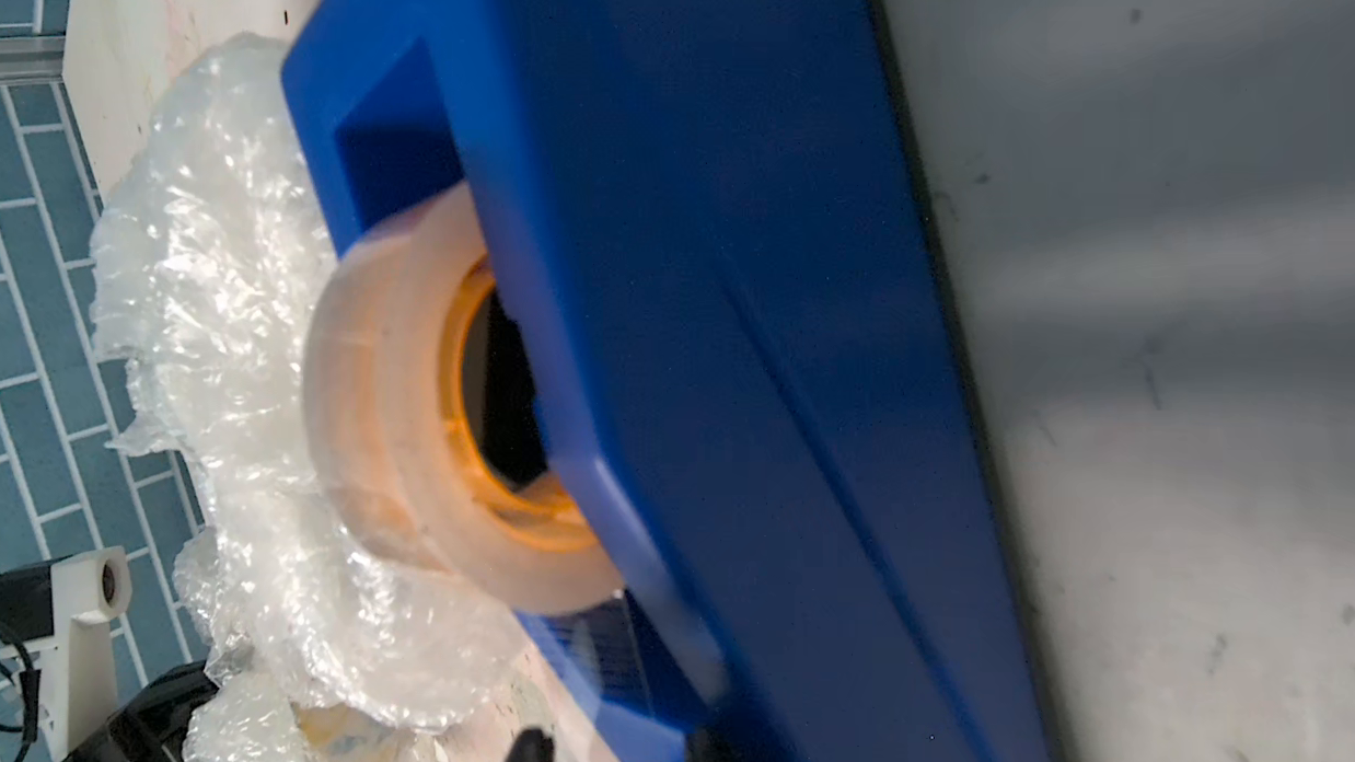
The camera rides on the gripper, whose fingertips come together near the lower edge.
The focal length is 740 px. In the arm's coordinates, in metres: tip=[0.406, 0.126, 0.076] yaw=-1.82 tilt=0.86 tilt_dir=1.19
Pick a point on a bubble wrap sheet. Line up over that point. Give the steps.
Bubble wrap sheet: pixel (362, 648)
Where the gripper would land: (660, 699)
Error right in the picture ~ -0.081 m
Error up in the picture ~ -0.041 m, after correcting for the viewing angle (in raw pixels, the point is above the landing spot)
Picture right, in the arm's axes = (cos(yaw), sin(yaw)) = (cos(-1.82), sin(-1.82)) = (-0.247, -0.969)
Picture up, in the arm's axes = (-sin(yaw), cos(yaw)) = (0.969, -0.247)
Move = error right * picture right + error up * picture up = -0.081 * (-0.247, -0.969) + (-0.041) * (0.969, -0.247) = (-0.020, 0.089) m
New position = tip + move = (0.406, 0.126) + (-0.020, 0.089) = (0.386, 0.215) m
Distance to move = sqrt((-0.020)**2 + 0.089**2) = 0.091 m
Lined up to begin with (within 0.02 m)? 0.091 >= 0.02, so no
